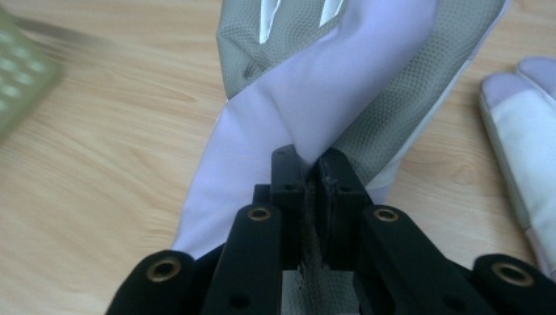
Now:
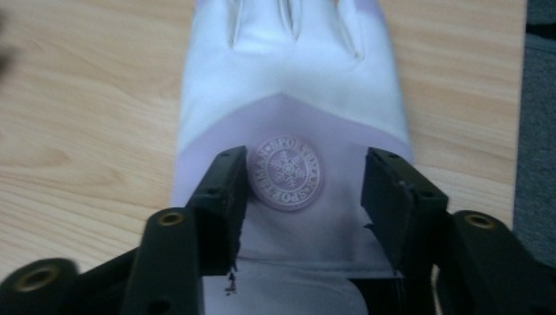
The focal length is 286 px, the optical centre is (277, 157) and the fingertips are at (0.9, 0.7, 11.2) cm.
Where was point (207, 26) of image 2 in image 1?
[532, 117]
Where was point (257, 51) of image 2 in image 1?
out of view
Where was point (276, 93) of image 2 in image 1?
out of view
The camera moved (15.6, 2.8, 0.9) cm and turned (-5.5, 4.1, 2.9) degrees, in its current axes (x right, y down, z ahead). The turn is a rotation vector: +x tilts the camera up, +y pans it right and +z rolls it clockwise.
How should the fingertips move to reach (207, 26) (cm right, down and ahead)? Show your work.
Same point in image 1: (532, 117)
Lens distortion: small
Corrected for the turn = (532, 117) rotated by (5.5, -4.1, -2.9) degrees = (499, 80)
Shift in x = 499 - 207 = 292 px
Pixels from centre = 499 - 277 = 222 px
Depth = (focal length * move right - pixels from centre * move ahead) / shift = (286 * 15.6 - 222 * 0.9) / 292 = (4461.6 - 199.8) / 292 = 4261.8 / 292 = 14.6 cm
Right of the camera = (x - centre x) * depth / focal length = (207 - 277) * 14.6 / 286 = -3.6 cm
Down from the camera = (y - centre y) * depth / focal length = (26 - 157) * 14.6 / 286 = -6.7 cm
From the fingertips = (right, down, depth) - fingertips = (-3.6, -6.7, 14.6) - (0.9, 0.7, 11.2) = (-4.5, -7.4, 3.4) cm
If I closed now, would that point be between the fingertips? no
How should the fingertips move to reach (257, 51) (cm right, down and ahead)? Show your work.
Same point in image 1: out of view, so can't triangulate
Depth ~ 12.8 cm
Right of the camera = (x - centre x) * depth / focal length = (257 - 277) * 12.8 / 286 = -0.9 cm
Down from the camera = (y - centre y) * depth / focal length = (51 - 157) * 12.8 / 286 = -4.7 cm
From the fingertips = (right, down, depth) - fingertips = (-0.9, -4.7, 12.8) - (0.9, 0.7, 11.2) = (-1.8, -5.4, 1.6) cm
If I closed now, would that point be between the fingertips? no
